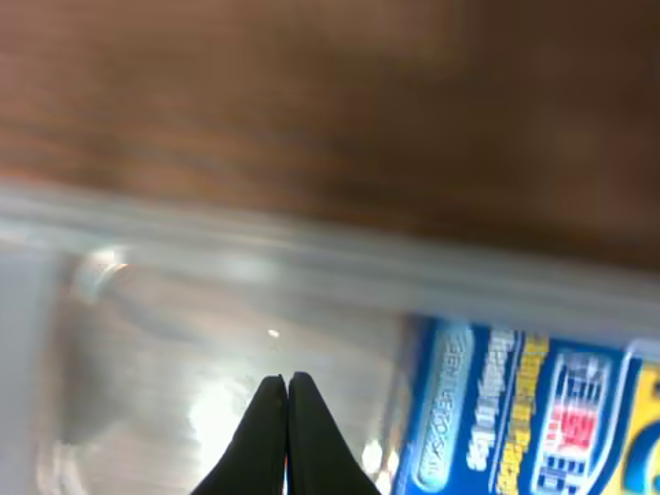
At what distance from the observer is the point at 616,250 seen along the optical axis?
0.15 metres

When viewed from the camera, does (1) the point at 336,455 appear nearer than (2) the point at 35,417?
Yes

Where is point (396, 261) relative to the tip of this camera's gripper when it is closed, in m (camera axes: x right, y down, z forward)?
(0.031, -0.030, 0.054)

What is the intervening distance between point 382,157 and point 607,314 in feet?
0.28

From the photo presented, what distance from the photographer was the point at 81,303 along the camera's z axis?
0.15 meters

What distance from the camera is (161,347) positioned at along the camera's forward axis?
151 millimetres

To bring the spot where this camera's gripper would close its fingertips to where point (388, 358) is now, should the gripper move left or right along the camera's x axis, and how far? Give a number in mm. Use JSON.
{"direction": "right", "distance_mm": 29}

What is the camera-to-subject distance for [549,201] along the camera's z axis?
0.15 metres

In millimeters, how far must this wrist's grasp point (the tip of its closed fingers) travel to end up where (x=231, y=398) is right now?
65

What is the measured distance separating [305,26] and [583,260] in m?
0.12

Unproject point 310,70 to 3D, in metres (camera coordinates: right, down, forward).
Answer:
(-0.007, -0.058, 0.146)

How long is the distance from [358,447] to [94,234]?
11.7cm

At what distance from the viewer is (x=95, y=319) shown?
15.1 centimetres

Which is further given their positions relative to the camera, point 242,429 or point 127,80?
point 127,80

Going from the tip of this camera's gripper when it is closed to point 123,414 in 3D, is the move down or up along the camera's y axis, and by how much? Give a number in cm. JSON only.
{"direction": "down", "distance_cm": 2.5}

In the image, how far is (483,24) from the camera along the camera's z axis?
0.472ft

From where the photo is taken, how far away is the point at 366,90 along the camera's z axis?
5.73 inches

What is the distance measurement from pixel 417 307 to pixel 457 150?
0.170 ft

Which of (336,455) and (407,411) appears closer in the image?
(336,455)

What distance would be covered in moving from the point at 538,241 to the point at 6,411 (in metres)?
0.20

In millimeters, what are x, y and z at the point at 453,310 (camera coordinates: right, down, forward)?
(39, 20, 149)

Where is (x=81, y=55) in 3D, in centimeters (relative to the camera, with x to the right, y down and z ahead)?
(-8.6, -6.7, 14.6)

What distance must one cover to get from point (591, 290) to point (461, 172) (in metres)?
0.06

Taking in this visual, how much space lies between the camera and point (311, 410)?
75 mm

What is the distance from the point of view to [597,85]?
14.4cm
